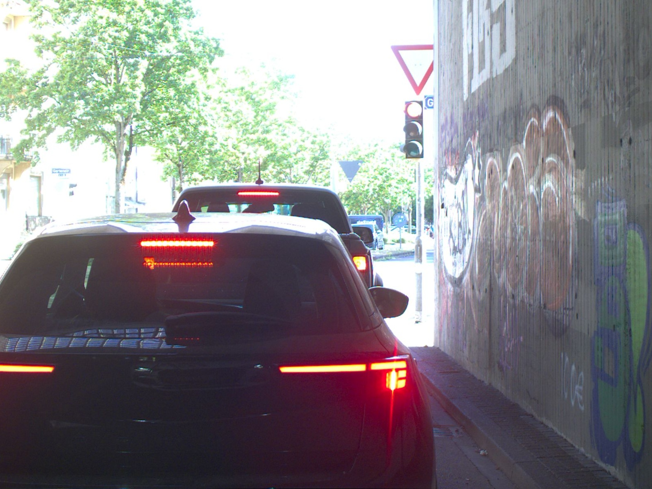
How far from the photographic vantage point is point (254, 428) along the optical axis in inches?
169

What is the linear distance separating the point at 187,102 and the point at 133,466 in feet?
185

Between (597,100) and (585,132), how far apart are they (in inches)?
16.0

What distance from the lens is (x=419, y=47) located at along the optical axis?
19.6m

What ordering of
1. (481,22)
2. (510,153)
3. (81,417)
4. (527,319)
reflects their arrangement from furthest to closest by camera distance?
(481,22)
(510,153)
(527,319)
(81,417)

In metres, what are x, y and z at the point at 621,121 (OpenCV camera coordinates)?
(1.62, -0.67, 7.68)

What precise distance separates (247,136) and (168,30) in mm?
9538

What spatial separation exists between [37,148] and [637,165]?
52.9 m

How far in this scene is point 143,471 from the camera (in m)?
4.31

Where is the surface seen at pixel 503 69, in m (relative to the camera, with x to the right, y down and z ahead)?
(1.49, -1.46, 11.72)

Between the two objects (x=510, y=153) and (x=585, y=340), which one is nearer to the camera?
(x=585, y=340)

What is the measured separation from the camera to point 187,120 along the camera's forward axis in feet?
199

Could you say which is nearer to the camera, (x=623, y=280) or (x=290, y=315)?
(x=290, y=315)

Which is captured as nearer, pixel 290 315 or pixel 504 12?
pixel 290 315

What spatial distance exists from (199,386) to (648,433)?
142 inches

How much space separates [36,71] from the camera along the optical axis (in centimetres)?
5632

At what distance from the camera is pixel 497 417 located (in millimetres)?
10376

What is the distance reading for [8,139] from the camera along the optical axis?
6186 centimetres

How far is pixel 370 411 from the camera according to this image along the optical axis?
4.40 m

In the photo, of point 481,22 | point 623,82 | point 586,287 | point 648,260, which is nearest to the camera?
point 648,260

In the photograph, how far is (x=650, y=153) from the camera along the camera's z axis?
7.07 meters

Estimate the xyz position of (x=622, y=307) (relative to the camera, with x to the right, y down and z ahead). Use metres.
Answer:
(1.64, 0.35, 7.78)

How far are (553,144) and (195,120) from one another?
5156 centimetres
